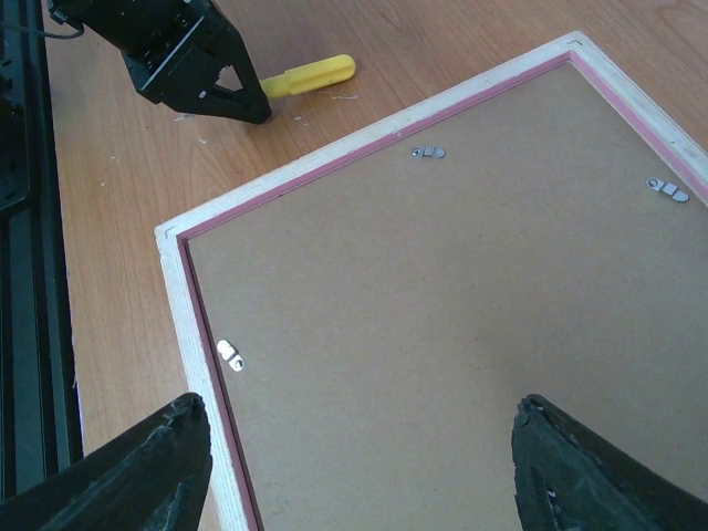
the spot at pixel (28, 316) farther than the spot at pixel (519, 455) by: 233 mm
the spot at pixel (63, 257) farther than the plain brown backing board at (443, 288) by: 80 mm
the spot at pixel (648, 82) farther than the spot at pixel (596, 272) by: 48 mm
